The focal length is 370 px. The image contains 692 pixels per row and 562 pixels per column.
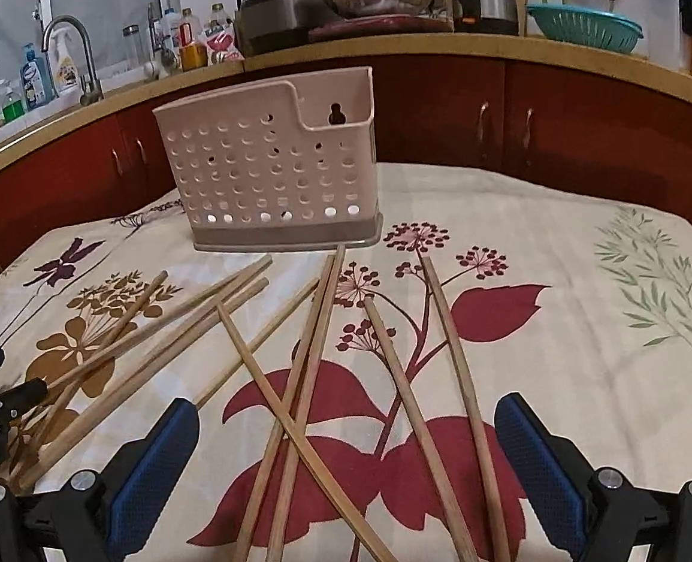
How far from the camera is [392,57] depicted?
0.605 meters

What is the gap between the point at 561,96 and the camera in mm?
452

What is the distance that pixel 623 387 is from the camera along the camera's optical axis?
16.6 cm

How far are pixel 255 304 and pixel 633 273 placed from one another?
12.55 inches

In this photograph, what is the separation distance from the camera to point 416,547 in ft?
0.398

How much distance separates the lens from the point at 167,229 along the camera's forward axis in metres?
0.403

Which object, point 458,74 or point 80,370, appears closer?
point 80,370

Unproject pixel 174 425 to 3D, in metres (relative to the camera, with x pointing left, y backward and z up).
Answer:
(0.051, -0.095, -0.042)

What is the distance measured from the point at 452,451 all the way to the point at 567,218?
289mm

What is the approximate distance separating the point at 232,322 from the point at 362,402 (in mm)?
111

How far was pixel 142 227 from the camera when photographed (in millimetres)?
416

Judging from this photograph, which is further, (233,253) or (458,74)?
(458,74)

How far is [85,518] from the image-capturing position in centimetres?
5.0

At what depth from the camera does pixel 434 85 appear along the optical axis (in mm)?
582

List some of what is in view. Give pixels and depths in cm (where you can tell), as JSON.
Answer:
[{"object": "teal colander", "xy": [585, 26]}, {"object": "sink tap", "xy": [87, 54], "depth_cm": 82.7}, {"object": "red-cabinet kitchen counter", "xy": [462, 47], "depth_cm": 50.0}, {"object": "tablecloth", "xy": [642, 376], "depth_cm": 16.8}]

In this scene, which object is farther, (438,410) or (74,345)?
(74,345)

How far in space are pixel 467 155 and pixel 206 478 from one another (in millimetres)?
632

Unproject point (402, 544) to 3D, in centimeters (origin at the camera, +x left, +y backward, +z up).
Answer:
(-2.4, -12.4, -10.9)
